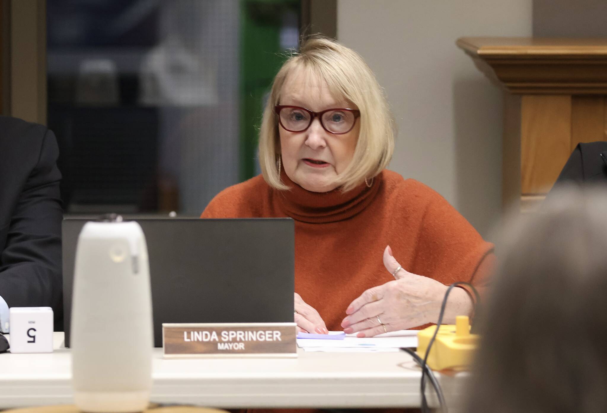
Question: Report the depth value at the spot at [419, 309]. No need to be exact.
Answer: I'd estimate 192 centimeters.

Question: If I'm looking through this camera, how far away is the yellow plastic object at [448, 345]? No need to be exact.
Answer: The yellow plastic object at [448, 345] sits about 154 centimeters away.

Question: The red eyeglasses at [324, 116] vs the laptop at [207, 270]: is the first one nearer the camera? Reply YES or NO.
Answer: NO

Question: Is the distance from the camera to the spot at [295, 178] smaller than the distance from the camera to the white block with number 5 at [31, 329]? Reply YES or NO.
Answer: NO

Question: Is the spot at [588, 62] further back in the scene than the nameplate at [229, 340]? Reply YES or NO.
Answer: YES

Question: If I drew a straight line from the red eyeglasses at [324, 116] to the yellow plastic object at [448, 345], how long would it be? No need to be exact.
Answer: roughly 77 centimeters

